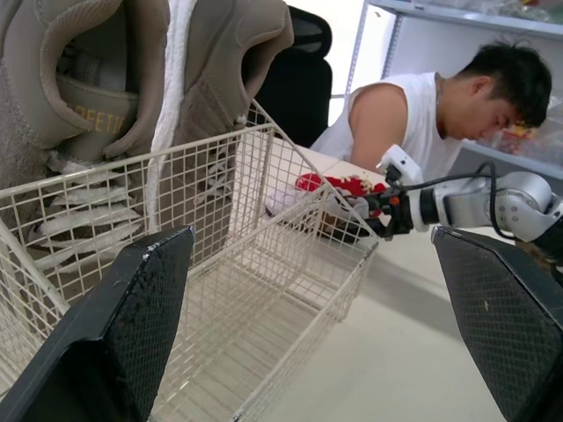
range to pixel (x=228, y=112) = 10.9 in
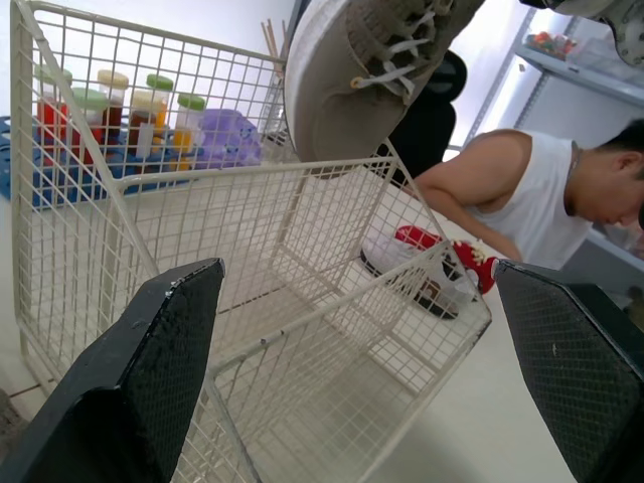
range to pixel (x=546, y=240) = 37.3 in
